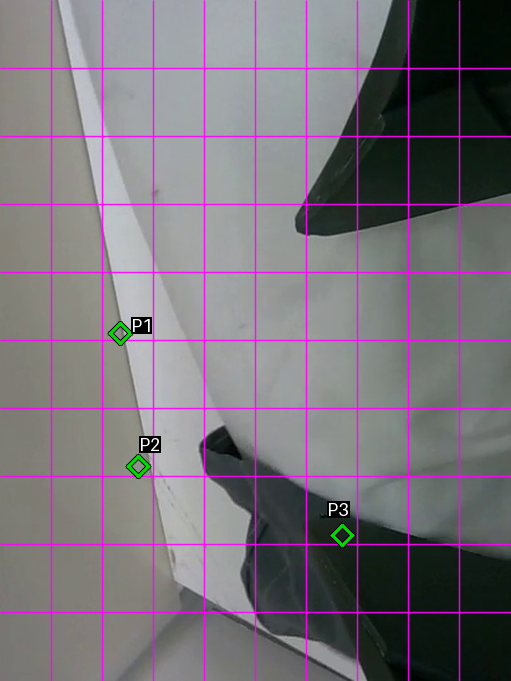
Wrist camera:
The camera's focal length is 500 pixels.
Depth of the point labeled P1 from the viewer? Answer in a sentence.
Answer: The camera is separated from the point labeled P1 by 61.8 centimeters.
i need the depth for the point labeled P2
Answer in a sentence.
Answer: The camera is separated from the point labeled P2 by 67.8 centimeters.
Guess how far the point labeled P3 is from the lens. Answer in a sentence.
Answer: The depth of the point labeled P3 is 13.3 centimeters.
